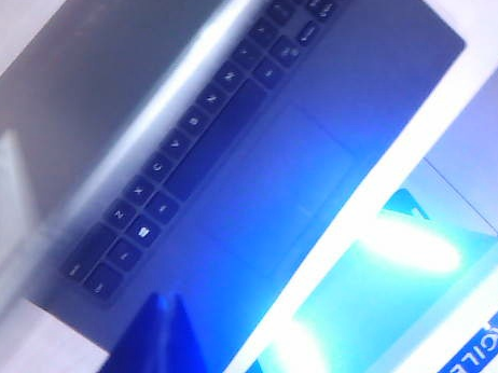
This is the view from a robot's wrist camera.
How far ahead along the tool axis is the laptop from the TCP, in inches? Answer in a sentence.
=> The laptop is 8.5 inches ahead.
